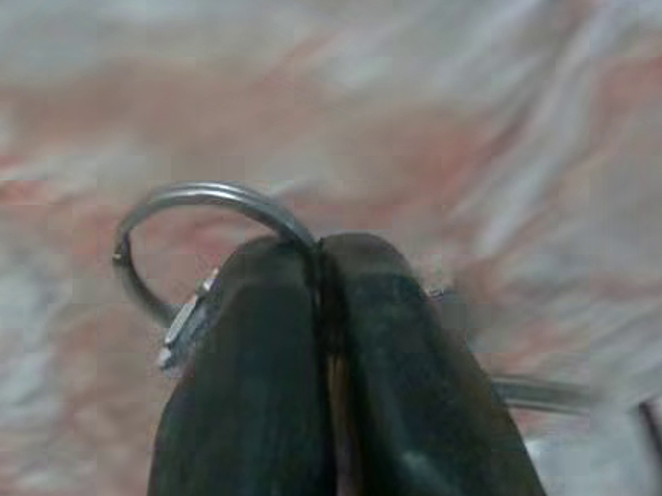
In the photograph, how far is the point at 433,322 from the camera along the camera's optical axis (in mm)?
69

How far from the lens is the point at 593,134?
298mm

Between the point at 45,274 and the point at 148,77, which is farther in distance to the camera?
the point at 45,274

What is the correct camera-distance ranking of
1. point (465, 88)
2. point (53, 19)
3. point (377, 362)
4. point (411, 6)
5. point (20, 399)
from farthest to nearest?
point (20, 399) → point (465, 88) → point (411, 6) → point (53, 19) → point (377, 362)

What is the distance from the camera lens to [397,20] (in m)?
0.229

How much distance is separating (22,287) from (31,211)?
4.8 cm

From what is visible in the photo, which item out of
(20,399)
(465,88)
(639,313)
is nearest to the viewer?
(465,88)

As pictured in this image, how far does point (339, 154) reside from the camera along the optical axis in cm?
26.9

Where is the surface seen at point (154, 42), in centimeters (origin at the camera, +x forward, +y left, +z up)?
(21.3, 6.3, 7.3)

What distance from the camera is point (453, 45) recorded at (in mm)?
243

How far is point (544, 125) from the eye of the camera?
285 millimetres

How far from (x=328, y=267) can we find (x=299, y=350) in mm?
22

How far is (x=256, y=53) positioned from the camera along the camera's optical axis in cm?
22.5

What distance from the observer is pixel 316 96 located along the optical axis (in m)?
0.244

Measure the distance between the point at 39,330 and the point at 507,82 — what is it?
253 millimetres

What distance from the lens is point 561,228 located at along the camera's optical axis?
1.129ft

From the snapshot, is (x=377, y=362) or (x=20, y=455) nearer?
(x=377, y=362)

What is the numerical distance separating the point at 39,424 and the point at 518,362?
316 millimetres

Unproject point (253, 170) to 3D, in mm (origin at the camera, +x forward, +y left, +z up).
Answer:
(263, 34, 33)

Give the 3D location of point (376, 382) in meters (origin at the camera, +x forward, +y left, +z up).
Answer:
(0.063, -0.004, -0.013)

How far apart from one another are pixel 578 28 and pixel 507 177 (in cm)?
7.8

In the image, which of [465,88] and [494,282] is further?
[494,282]

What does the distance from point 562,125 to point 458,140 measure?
0.051 meters
